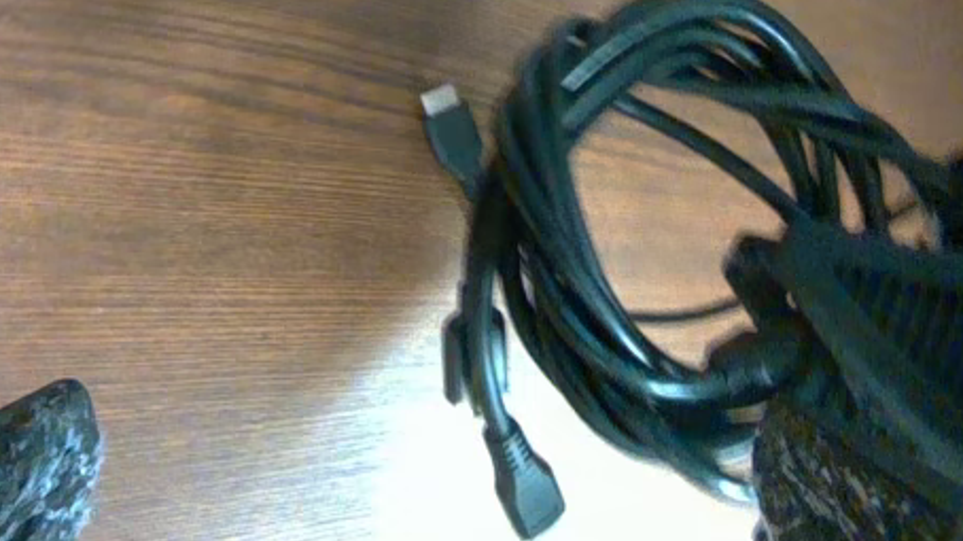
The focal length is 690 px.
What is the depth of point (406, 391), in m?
0.291
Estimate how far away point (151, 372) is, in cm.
23.6
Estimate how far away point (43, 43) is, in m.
0.218
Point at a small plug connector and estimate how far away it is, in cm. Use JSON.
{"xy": [527, 484], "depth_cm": 17.6}
